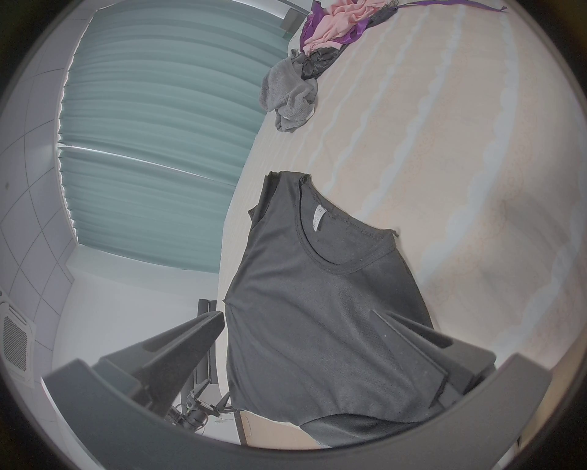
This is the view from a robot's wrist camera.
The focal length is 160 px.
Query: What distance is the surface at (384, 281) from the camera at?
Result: Relative to the camera, the surface at (384, 281) sits at a depth of 0.111 m.
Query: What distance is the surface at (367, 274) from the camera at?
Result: Relative to the camera, the surface at (367, 274) sits at a depth of 0.127 m.
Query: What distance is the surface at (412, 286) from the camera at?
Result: Relative to the camera, the surface at (412, 286) sits at a depth of 0.092 m.
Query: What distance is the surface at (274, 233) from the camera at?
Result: Relative to the camera, the surface at (274, 233) sits at a depth of 0.313 m.
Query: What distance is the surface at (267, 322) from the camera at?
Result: Relative to the camera, the surface at (267, 322) sits at a depth of 0.265 m.
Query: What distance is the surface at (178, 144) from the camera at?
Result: Relative to the camera, the surface at (178, 144) sits at a depth of 1.168 m.
